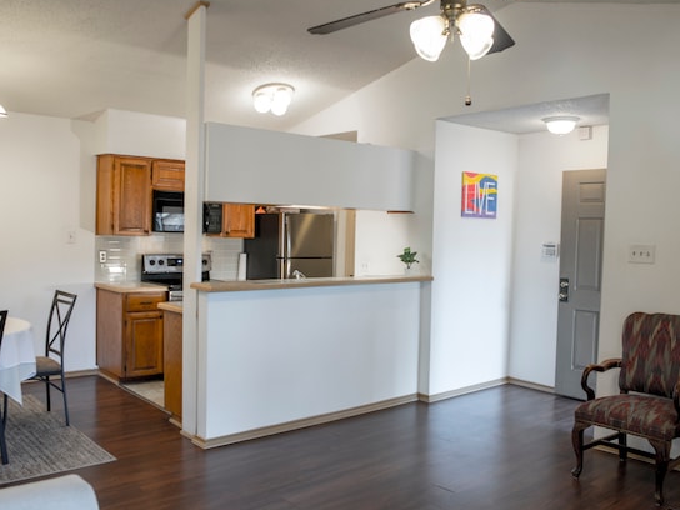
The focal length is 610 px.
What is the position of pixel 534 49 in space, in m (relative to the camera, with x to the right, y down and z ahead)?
(1.43, -1.52, 4.60)

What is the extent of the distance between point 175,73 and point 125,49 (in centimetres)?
56

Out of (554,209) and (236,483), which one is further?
(554,209)

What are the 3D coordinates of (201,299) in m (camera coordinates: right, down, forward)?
(-0.90, 0.29, 3.99)

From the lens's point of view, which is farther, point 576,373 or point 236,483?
point 576,373

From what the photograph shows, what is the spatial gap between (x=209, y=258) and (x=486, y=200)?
3.00 m

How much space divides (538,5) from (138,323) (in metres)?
4.22

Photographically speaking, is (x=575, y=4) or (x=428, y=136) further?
(x=428, y=136)

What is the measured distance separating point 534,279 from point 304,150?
104 inches

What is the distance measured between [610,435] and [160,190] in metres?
4.42

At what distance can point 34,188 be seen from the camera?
18.3ft

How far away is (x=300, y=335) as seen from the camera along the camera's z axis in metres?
4.42

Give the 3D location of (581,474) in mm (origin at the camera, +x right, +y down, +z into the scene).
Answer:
(1456, 1323, 3748)

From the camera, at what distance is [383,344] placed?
5007 millimetres

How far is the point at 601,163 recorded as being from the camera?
17.5ft

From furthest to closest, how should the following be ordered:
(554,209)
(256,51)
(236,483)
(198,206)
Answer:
(554,209) > (256,51) > (198,206) > (236,483)

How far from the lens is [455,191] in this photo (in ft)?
17.6

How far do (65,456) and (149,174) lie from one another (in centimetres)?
298

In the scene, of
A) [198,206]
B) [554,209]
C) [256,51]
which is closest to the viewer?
[198,206]

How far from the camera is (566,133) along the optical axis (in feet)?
17.2

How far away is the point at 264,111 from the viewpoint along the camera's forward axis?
18.0 ft

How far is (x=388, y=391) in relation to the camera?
5.05 m

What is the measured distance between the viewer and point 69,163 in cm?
577
